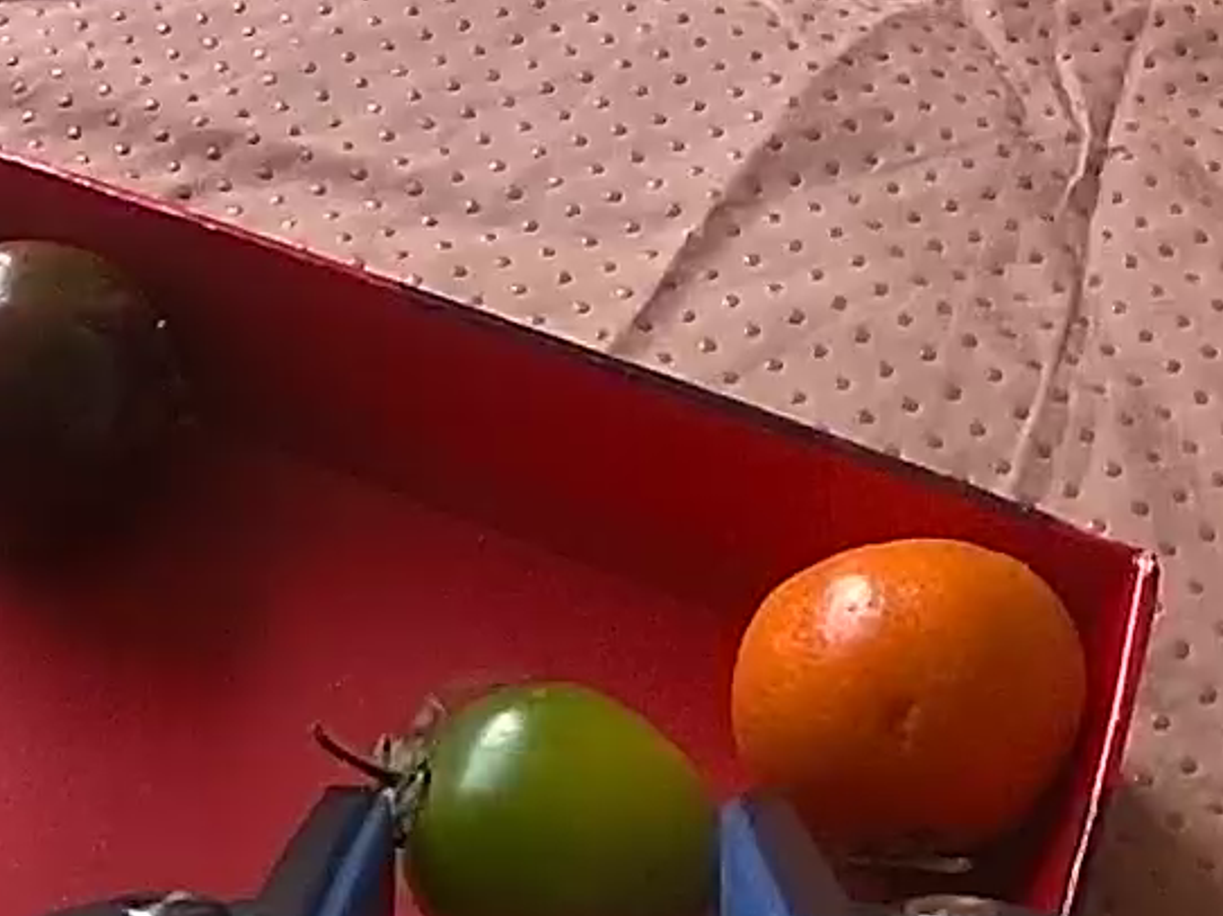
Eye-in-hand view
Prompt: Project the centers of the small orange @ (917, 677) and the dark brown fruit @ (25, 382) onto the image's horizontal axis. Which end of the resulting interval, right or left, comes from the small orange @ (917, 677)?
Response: right

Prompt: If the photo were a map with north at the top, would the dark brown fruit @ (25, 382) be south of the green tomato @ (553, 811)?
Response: no

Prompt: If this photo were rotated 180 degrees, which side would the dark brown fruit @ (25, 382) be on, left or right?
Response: right

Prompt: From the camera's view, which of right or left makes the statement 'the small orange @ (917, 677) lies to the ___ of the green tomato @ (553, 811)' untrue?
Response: left

